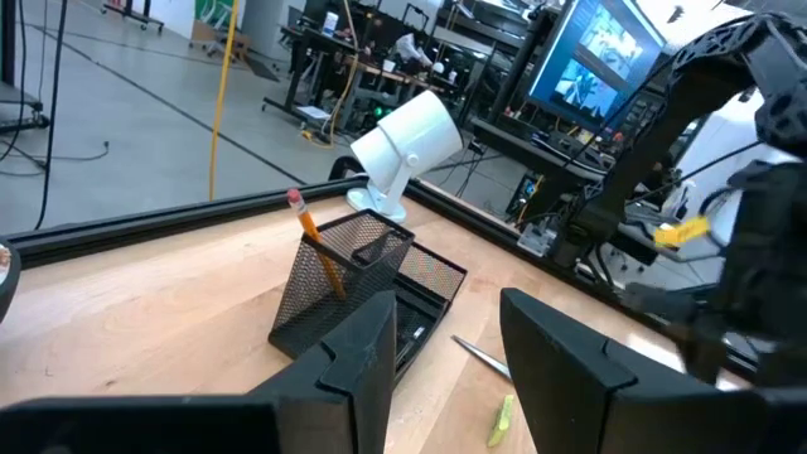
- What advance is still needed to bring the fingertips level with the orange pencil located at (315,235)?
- 6.9 in
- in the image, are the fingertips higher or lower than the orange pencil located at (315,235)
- Lower
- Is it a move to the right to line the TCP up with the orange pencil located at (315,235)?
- No
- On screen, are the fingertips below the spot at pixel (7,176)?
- Yes
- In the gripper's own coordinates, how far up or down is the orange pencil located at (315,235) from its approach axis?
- Down by 1.8 in
